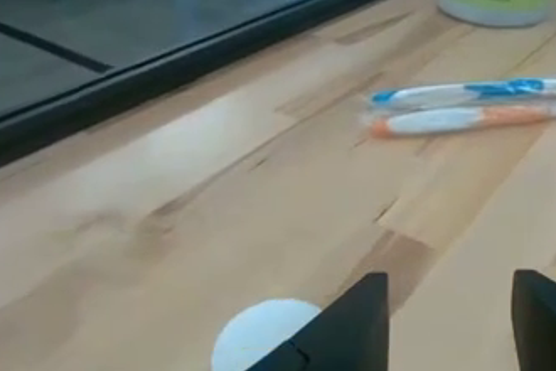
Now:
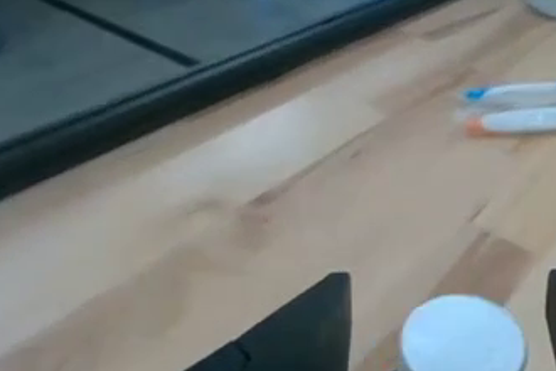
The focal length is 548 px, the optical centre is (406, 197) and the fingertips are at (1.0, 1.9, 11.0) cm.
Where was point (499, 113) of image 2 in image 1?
[406, 115]
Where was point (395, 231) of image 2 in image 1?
[299, 235]
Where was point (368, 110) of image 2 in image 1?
[277, 116]
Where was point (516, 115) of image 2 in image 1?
[422, 116]
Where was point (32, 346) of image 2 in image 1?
out of view
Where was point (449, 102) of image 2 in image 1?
[357, 105]
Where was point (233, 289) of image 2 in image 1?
[129, 303]
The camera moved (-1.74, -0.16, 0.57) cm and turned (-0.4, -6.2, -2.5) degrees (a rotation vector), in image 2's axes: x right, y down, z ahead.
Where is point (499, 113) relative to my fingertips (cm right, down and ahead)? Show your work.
Match in image 1: (406, 115)
Lens distortion: small
Without the rotation = (406, 115) rotated by (0.4, 6.2, 2.5) degrees = (469, 112)
Shift in x = 469 - 499 = -30 px
Pixels from centre = 469 - 406 = 63 px
Depth = (focal length × move right - pixels from centre × move ahead) / shift = (548 × (-1.74) - 63 × 0.57) / (-30) = (-953.52 - 35.91) / (-30) = -989.43 / (-30) = 33.0 cm
Right of the camera = (x - centre x) × depth / focal length = (499 - 406) × 33.0 / 548 = 5.6 cm
Down from the camera = (y - centre y) × depth / focal length = (113 - 197) × 33.0 / 548 = -5.1 cm
From the fingertips = (right, down, depth) - fingertips = (5.6, -5.1, 33.0) - (1.0, 1.9, 11.0) = (4.6, -7.0, 22.0) cm
Would the fingertips close on that exact spot? no
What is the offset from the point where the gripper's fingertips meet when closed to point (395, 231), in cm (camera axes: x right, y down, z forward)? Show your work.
Match in image 1: (299, 235)
Lens distortion: small
Without the rotation = (299, 235) rotated by (0.4, 6.2, 2.5) degrees = (358, 227)
Shift in x = 358 - 395 = -37 px
Pixels from centre = 358 - 406 = -48 px
Depth = (focal length × move right - pixels from centre × move ahead) / shift = (548 × (-1.74) - (-48) × 0.57) / (-37) = (-953.52 - (-27.36)) / (-37) = -926.16 / (-37) = 25.0 cm
Right of the camera = (x - centre x) × depth / focal length = (395 - 406) × 25.0 / 548 = -0.5 cm
Down from the camera = (y - centre y) × depth / focal length = (231 - 197) × 25.0 / 548 = 1.6 cm
From the fingertips = (right, down, depth) - fingertips = (-0.5, 1.6, 25.0) - (1.0, 1.9, 11.0) = (-1.5, -0.3, 14.0) cm
Would the fingertips close on that exact spot? no
